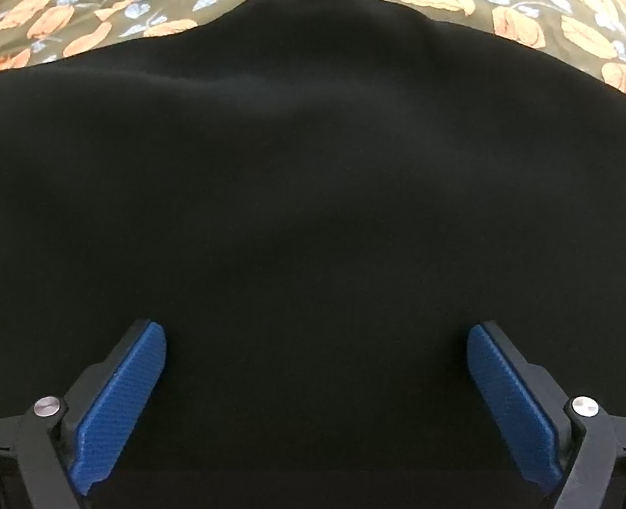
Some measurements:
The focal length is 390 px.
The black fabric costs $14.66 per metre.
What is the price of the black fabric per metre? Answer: The black fabric costs $14.66 per metre.
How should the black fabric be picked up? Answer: Pinch a loose fold of it gently and lift it slowly so it doesn't snag.
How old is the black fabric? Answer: I can't tell its age from the photo.
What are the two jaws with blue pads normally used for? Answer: Gripping and holding things
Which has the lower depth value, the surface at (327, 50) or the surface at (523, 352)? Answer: The nearer one is the surface at (523, 352).
